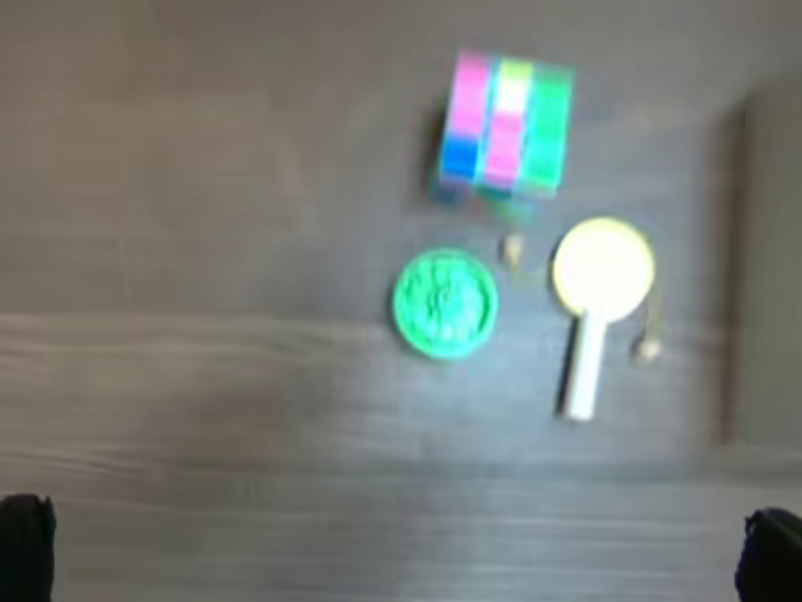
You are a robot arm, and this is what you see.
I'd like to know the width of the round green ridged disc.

around 2.1 in

